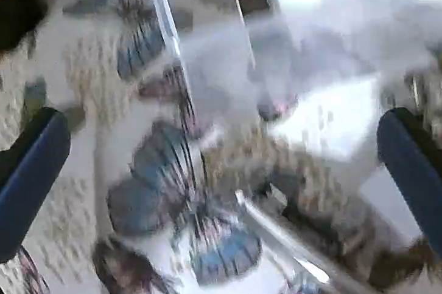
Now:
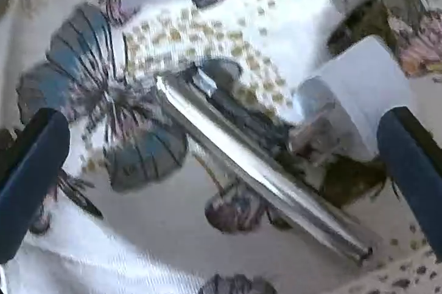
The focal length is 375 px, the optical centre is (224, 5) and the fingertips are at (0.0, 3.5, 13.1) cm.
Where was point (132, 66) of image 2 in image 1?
[211, 182]
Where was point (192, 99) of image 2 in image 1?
[265, 211]
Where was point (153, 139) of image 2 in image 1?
[232, 243]
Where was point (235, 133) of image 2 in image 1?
[300, 235]
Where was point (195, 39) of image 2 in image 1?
[264, 154]
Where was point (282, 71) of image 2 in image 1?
[340, 179]
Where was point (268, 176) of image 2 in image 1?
[325, 267]
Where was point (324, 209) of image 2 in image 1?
[370, 293]
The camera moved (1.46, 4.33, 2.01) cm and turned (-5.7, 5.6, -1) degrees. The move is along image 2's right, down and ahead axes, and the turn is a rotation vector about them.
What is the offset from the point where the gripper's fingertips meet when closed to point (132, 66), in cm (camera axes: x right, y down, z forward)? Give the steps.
Match in image 1: (211, 182)
Lens distortion: too large to triangulate
Depth by eye ≈ 15.9 cm
Right of the camera ≈ -4.0 cm
Down from the camera ≈ 2.7 cm
From the fingertips = (right, down, depth) - fingertips = (-4.0, 2.7, 15.9) - (0.0, 3.5, 13.1) = (-4.0, -0.8, 2.8) cm
Between the fingers? no
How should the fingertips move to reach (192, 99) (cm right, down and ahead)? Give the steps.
Match in image 1: (265, 211)
Lens distortion: too large to triangulate
Depth by eye ≈ 14.0 cm
Right of the camera = (x - centre x) · depth / focal length = (192 - 224) · 14.0 / 375 = -1.2 cm
Down from the camera = (y - centre y) · depth / focal length = (99 - 5) · 14.0 / 375 = 3.5 cm
From the fingertips = (right, down, depth) - fingertips = (-1.2, 3.5, 14.0) - (0.0, 3.5, 13.1) = (-1.2, 0.0, 0.9) cm
Between the fingers? maybe
